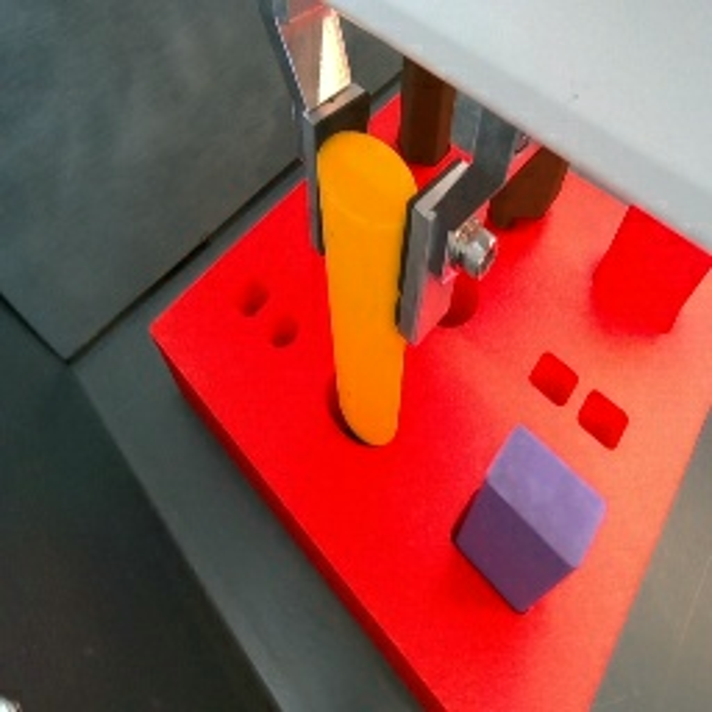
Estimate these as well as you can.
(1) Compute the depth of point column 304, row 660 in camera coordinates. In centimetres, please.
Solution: About 20.5cm.
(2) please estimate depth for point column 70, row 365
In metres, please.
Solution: I'd estimate 0.283m.
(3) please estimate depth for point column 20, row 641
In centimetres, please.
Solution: 11.9cm from the camera.
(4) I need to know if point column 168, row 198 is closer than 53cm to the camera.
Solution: Yep
